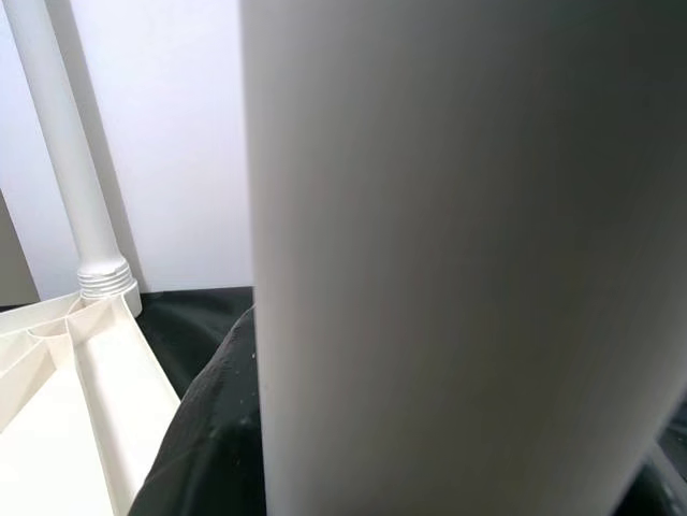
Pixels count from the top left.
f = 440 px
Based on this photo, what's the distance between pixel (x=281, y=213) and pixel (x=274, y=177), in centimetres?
0.5 centimetres
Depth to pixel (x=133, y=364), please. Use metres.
0.394 metres
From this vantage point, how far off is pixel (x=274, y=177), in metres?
0.062 metres
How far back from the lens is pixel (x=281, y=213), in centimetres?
6.2 centimetres
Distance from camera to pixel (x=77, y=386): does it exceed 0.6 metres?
No
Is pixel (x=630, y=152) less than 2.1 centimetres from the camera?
No
